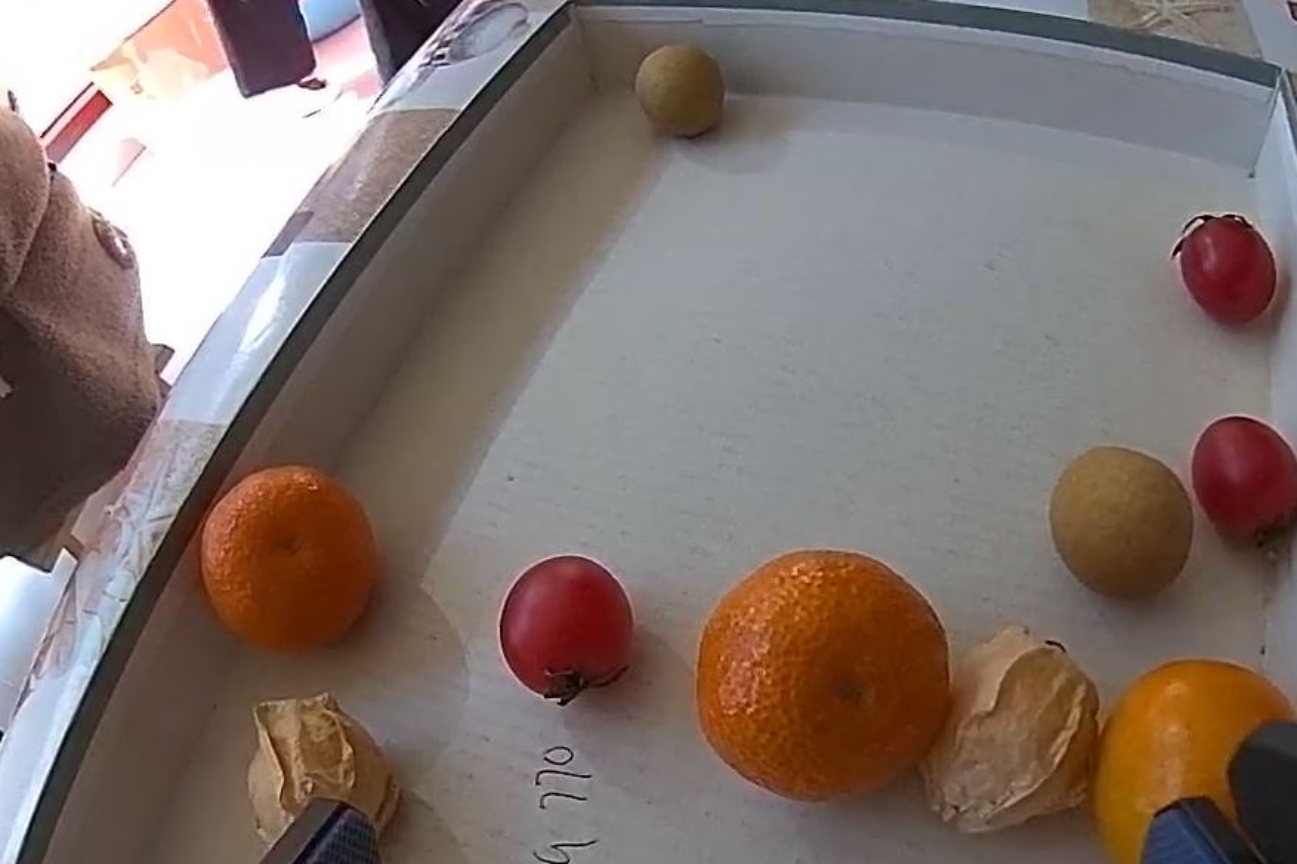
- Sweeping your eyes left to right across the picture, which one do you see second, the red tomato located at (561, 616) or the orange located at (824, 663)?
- The orange.
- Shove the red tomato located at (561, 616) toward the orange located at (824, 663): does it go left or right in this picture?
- Right.
